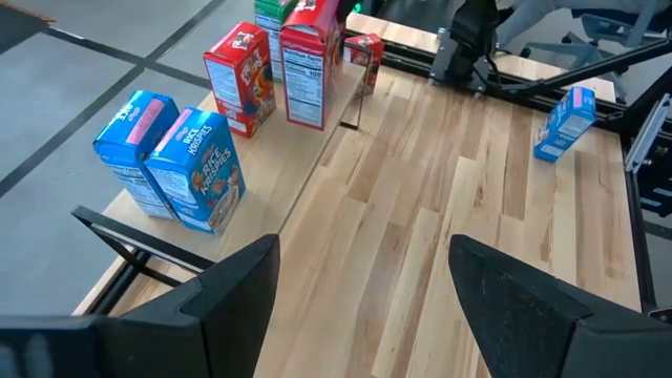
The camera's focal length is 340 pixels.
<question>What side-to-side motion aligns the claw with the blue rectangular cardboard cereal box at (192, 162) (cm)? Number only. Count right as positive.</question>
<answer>-13.5</answer>
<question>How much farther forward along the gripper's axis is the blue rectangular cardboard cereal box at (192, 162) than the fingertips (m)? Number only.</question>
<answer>0.184</answer>
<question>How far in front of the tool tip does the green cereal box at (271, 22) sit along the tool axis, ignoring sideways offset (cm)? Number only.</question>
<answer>39.6</answer>
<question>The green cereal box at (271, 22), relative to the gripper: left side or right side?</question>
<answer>left</answer>
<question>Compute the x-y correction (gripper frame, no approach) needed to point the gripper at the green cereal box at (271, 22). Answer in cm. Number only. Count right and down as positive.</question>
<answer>[-9.9, -11.3]</answer>
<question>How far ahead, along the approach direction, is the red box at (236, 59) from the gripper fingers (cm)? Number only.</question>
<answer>29.7</answer>
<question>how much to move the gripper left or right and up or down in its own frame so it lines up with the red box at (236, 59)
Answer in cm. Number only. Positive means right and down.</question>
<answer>[-12.1, -6.5]</answer>
